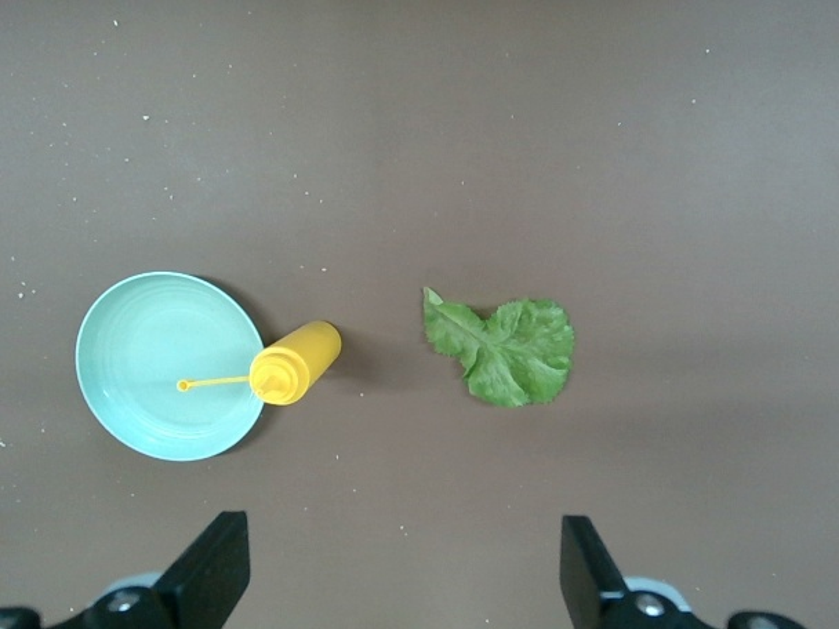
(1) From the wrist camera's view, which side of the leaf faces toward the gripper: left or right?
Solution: Left.
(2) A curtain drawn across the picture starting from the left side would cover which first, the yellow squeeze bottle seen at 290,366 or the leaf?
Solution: The yellow squeeze bottle.
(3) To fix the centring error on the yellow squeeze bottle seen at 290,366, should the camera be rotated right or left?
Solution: Left.
